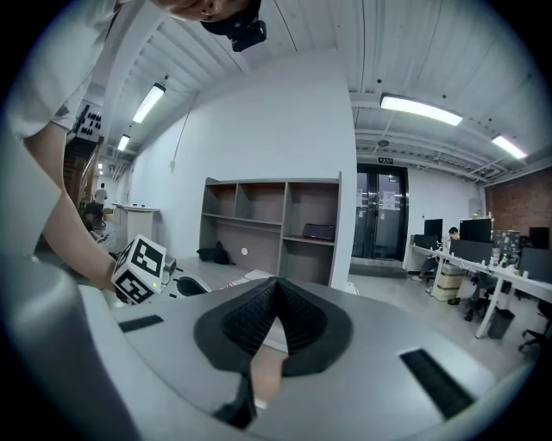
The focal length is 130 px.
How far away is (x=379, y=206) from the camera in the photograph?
283.5cm

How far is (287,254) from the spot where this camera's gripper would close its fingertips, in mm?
629

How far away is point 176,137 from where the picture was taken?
1.400m

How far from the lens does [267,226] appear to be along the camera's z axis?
2.621 feet

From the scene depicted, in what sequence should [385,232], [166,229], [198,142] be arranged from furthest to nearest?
[385,232], [166,229], [198,142]

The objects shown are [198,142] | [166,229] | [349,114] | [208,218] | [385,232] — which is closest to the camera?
[349,114]

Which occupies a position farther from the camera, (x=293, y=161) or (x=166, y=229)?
(x=166, y=229)

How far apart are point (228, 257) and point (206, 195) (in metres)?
0.491

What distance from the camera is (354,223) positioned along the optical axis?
0.622 meters

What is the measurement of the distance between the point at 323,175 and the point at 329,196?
5.12 inches

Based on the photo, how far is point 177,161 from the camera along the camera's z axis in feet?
4.260

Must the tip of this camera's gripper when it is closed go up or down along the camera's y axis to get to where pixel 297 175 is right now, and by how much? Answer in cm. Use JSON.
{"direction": "up", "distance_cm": 30.4}

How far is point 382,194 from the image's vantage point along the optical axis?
9.242 feet

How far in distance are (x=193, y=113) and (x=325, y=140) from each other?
1814mm

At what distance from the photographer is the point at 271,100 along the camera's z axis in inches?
33.49

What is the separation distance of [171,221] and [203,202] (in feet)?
2.720

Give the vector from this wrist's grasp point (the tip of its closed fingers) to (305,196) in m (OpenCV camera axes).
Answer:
(0.166, -0.169, 0.621)

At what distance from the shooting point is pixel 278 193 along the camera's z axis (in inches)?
31.16

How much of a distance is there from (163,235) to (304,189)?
1.772m

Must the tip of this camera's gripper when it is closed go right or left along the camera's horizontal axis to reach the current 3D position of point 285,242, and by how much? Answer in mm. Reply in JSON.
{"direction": "right", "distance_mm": 49}

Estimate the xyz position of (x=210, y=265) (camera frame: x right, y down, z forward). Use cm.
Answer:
(-45.0, 32.7, 78.7)

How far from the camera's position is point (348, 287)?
1.585m

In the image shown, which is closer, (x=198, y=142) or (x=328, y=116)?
(x=328, y=116)

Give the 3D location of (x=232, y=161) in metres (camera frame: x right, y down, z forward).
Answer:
(-0.356, -0.436, 0.943)

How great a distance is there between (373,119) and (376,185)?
177.4 centimetres

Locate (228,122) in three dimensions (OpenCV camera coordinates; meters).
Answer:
(-0.459, -0.872, 1.003)

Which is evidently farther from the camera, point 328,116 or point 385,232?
point 385,232
